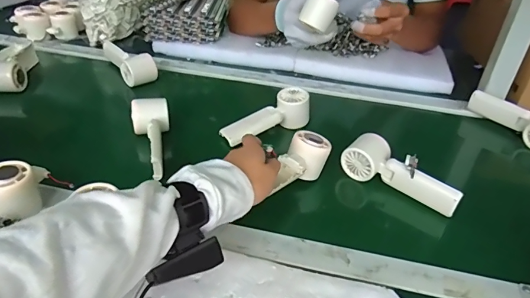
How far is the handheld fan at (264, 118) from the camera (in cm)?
66.9
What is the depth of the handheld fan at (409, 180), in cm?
55.2
